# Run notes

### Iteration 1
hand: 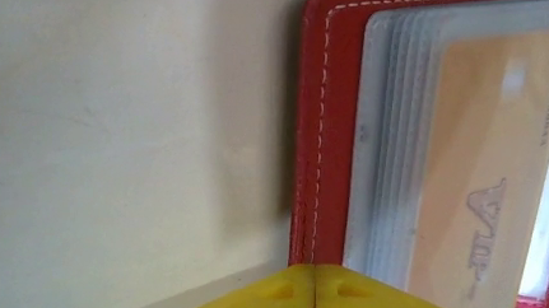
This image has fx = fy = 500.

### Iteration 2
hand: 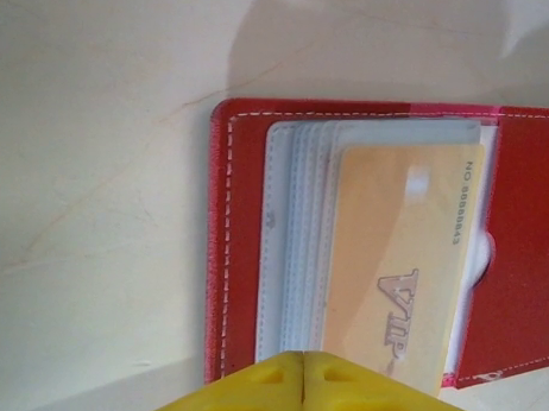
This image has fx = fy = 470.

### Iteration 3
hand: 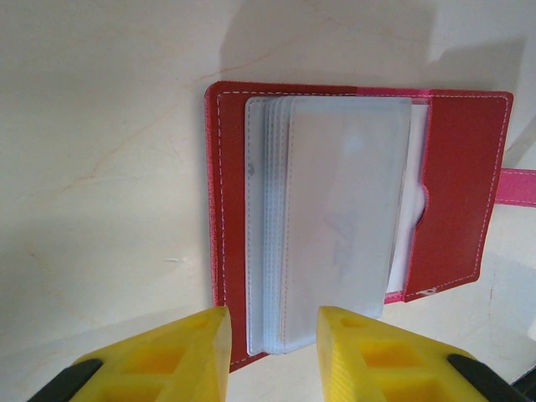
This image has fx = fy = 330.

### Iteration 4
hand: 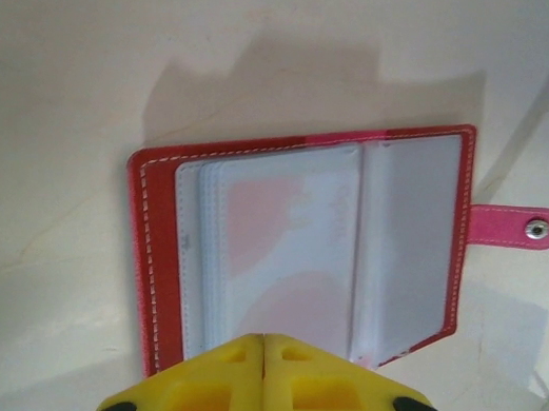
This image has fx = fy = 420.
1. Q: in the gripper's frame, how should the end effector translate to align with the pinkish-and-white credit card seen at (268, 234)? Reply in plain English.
Correction is 0.2 cm to the right and 0.9 cm up.
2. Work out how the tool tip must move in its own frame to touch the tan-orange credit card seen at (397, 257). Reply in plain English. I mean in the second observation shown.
Head 2.4 cm to the right, 0.9 cm up and 3.1 cm forward.
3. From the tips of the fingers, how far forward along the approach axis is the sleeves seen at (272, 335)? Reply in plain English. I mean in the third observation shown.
Around 1.8 cm to go.
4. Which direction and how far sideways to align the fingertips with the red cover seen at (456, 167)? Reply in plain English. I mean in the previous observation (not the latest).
Approximately 8.8 cm to the right.
